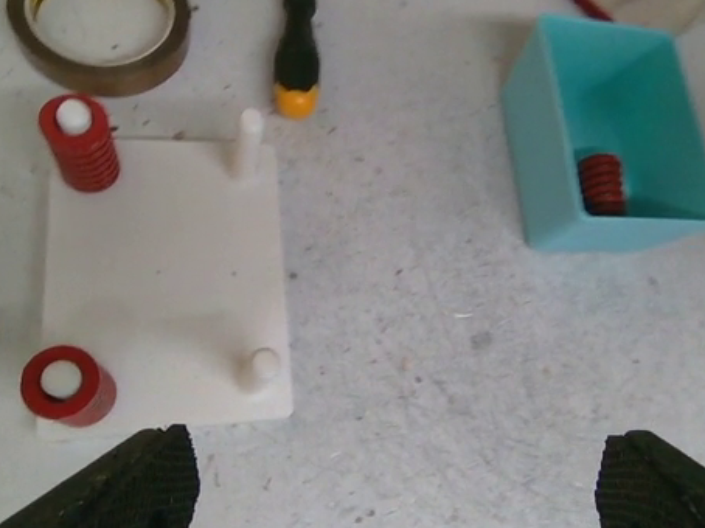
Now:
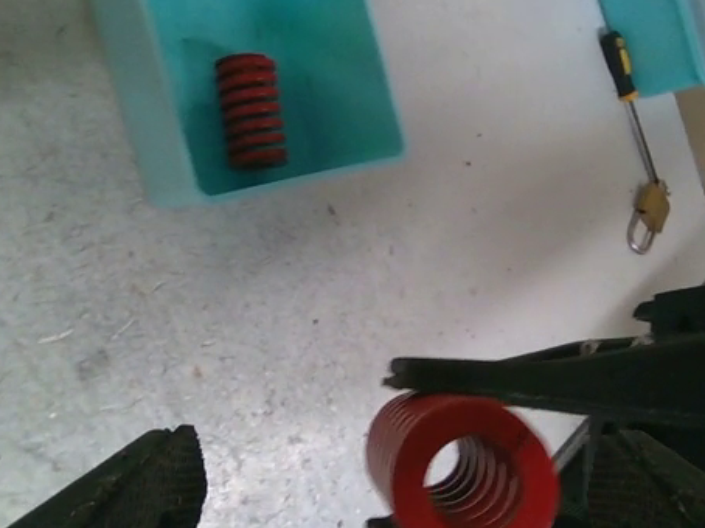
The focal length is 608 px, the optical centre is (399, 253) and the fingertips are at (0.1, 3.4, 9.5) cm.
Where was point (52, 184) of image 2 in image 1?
[472, 222]
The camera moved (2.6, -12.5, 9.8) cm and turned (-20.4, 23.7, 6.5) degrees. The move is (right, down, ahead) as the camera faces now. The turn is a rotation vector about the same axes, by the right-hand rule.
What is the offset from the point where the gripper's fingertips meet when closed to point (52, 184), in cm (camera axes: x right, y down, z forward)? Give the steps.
In image 1: (472, 222)
Lens distortion: small
With the camera's turn undone = (472, 222) rotated by (20.4, -23.7, -6.5) degrees = (189, -12)
Shift in y = -12 - 184 = -196 px
Pixels from centre = -12 - 253 = -265 px
Depth = (focal length * move down - pixels from centre * move ahead) / shift = (608 * (-12.5) - (-265) * 9.8) / (-196) = (-7600 - (-2597)) / (-196) = -5003 / (-196) = 25.5 cm
Right of the camera ≈ -14.8 cm
Down from the camera ≈ -2.9 cm
Offset = (right, down, depth) - fingertips = (-14.8, -2.9, 25.5) - (0.1, 3.4, 9.5) = (-14.9, -6.3, 16.0) cm
Would the fingertips close on that exact spot? no
